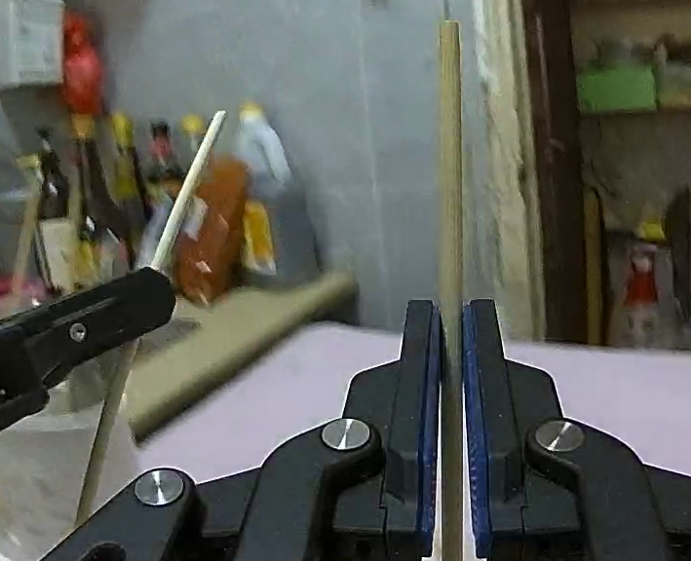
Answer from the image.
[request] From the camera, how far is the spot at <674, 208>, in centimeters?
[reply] 151.4 centimeters.
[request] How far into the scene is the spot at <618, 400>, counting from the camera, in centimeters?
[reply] 42.0 centimeters.
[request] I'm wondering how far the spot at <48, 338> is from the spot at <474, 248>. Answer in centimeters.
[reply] 70.3 centimeters.
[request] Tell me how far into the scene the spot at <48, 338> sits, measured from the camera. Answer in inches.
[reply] 5.2 inches.
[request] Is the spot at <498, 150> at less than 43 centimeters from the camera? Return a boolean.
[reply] False
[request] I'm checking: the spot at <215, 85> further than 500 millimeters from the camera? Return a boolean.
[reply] True
